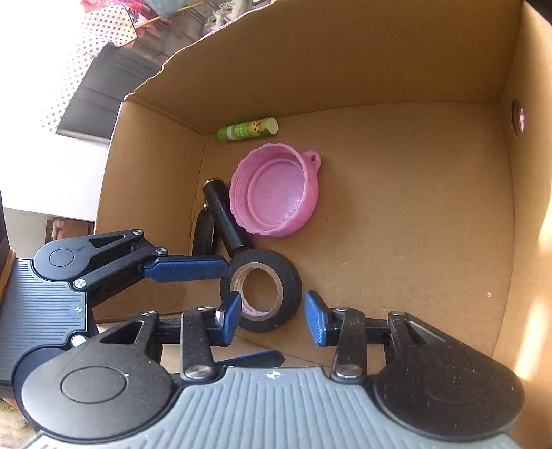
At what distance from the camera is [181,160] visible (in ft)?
0.79

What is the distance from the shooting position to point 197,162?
0.842ft

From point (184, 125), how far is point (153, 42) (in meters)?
1.54

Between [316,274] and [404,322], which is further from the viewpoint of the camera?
[316,274]

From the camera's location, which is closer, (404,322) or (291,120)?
(404,322)

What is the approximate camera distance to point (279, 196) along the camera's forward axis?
20.2 cm

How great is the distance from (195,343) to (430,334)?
74 millimetres

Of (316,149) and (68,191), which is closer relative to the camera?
(316,149)

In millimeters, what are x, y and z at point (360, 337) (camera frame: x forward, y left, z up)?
(75, -27, -32)

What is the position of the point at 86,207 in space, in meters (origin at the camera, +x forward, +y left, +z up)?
(0.764, 0.693, 0.105)

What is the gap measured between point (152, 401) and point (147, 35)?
5.849 feet

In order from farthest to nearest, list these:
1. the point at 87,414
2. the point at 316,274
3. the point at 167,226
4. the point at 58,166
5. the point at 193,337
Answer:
the point at 58,166
the point at 167,226
the point at 316,274
the point at 193,337
the point at 87,414

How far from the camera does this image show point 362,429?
38 mm

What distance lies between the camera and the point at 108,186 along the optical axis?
189mm

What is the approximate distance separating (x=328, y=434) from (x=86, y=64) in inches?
47.74

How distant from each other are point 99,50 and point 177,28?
69.8cm

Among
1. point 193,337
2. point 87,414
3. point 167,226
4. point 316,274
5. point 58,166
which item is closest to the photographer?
point 87,414

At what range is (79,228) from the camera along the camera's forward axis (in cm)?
81.5

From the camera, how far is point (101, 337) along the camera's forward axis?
2.43 inches

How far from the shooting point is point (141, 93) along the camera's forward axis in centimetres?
17.3

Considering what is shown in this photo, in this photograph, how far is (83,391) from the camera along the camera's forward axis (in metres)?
0.04

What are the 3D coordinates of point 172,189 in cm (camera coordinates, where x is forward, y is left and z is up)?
(24.0, 10.1, 4.7)

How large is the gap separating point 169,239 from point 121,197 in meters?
0.07
